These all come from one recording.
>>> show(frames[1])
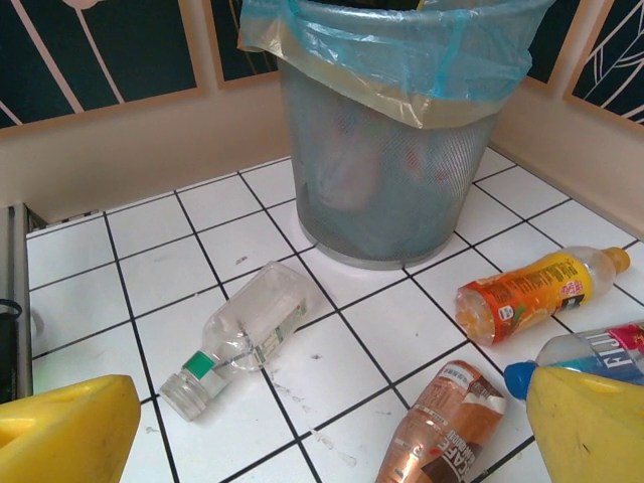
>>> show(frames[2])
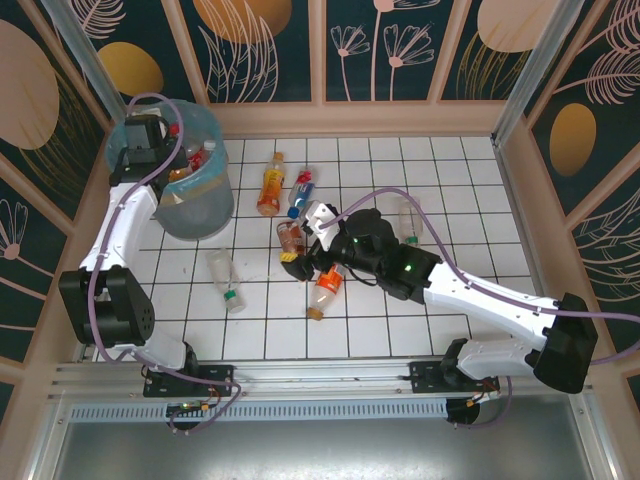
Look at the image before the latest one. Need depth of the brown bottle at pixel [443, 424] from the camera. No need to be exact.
The brown bottle at pixel [443, 424] sits about 294 mm away.
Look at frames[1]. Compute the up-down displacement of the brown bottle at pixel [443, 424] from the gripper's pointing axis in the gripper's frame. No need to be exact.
Around 178 mm down, I think.
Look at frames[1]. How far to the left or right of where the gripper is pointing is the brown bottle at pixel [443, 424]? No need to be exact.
Best guess: 88 mm to the right.
